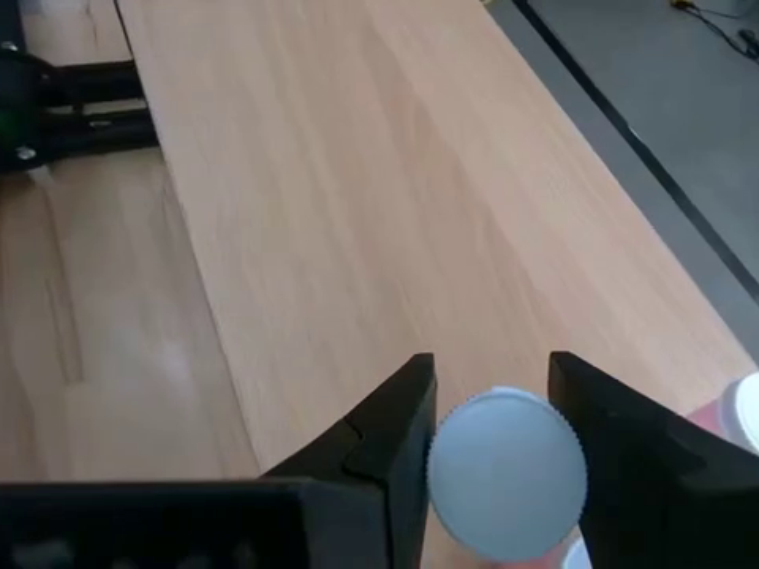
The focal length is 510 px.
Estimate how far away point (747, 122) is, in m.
2.170
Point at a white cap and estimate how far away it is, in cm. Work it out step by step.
Pixel: (506, 460)
Edges: (447, 417), (566, 535)
Apparent size = √((566 − 447)² + (535 − 417)²) = 168 px
True size ≈ 2.6 cm
Distance = focal length × true size ÷ apparent size = 510 × 2.6 ÷ 168 = 7.9 cm
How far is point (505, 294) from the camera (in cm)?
20.2
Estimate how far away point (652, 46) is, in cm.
231.3
